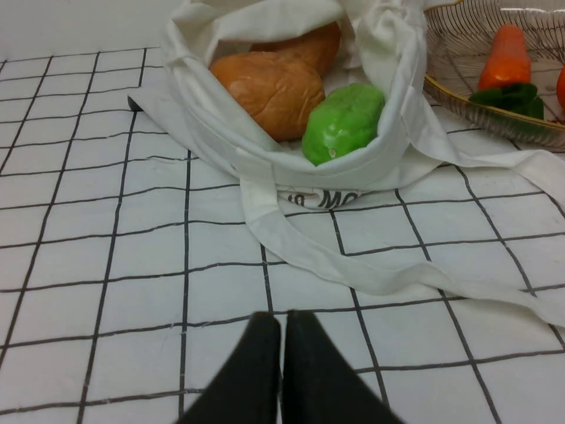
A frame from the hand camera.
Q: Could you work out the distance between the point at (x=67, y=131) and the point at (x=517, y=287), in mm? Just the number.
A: 346
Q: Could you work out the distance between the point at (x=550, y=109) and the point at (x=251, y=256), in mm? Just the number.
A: 273
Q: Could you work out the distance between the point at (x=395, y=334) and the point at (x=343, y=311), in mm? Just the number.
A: 29
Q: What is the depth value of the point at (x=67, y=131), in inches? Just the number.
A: 16.8
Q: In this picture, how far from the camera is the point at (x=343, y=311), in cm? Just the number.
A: 28.5
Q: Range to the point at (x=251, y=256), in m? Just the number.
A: 0.317
